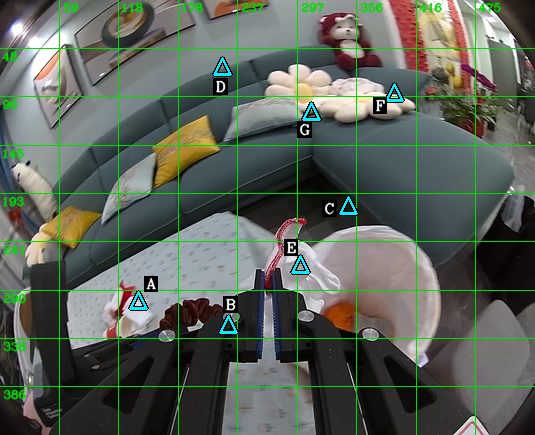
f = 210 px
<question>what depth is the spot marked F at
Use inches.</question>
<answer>roughly 37.3 in</answer>
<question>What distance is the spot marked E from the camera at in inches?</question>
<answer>roughly 6.1 in</answer>
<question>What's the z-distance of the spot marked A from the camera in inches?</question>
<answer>roughly 15.4 in</answer>
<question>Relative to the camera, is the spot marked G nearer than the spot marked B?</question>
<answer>no</answer>
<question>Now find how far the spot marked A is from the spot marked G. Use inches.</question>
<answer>roughly 49.5 in</answer>
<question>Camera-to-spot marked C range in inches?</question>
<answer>roughly 41.8 in</answer>
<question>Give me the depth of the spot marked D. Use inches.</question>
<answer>roughly 47.3 in</answer>
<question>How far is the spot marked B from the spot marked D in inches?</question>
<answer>roughly 67.0 in</answer>
